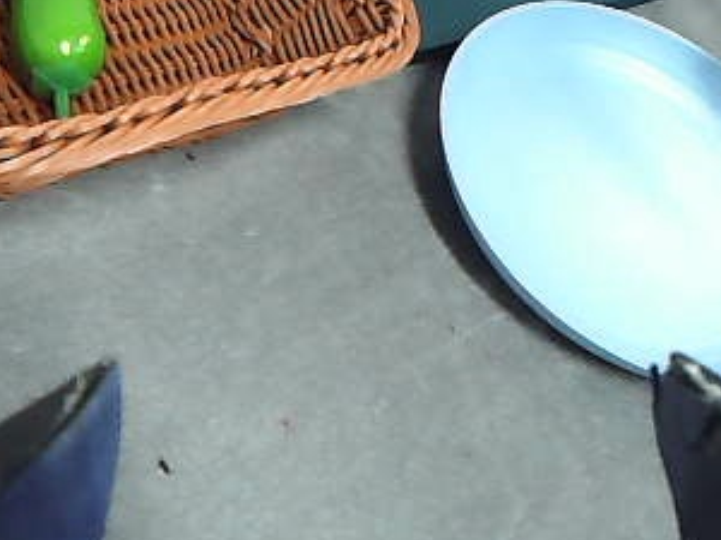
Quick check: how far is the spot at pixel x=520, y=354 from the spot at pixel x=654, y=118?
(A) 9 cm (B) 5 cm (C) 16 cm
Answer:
(C)
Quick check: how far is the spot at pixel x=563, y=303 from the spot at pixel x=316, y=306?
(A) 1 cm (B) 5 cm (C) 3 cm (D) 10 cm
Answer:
(D)
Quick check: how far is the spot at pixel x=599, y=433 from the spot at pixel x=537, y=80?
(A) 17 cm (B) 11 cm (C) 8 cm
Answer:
(A)
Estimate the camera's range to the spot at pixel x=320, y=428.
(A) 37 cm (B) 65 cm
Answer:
(A)
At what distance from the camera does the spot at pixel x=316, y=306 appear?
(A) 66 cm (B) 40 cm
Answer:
(B)
